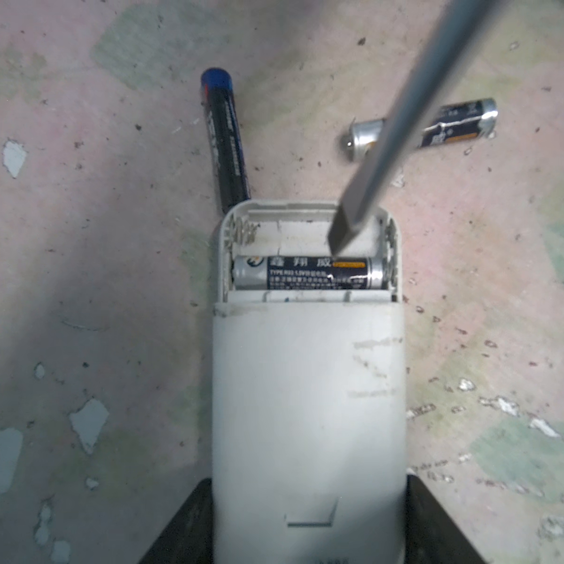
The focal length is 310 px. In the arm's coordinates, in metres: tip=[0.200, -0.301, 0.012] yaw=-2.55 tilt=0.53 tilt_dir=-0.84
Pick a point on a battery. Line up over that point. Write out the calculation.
Battery: at (258, 273)
Going straight down, the gripper lands at: (304, 491)
Error right in the image ≈ -0.013 m
Error up in the image ≈ 0.059 m
Image right, in the arm's axes = (cos(yaw), sin(yaw)) = (cos(-2.55), sin(-2.55)) = (-0.830, -0.558)
Image up, in the arm's axes = (-sin(yaw), cos(yaw)) = (0.558, -0.830)
Move = error right × image right + error up × image up = -0.013 × (-0.830, -0.558) + 0.059 × (0.558, -0.830) = (0.044, -0.042) m
Goal = tip + move = (0.200, -0.301) + (0.044, -0.042) = (0.244, -0.343) m
Length of the move = √(0.044² + (-0.042)²) = 0.061 m
Lined up to begin with (within 0.02 m)? 0.061 ≥ 0.02, so no
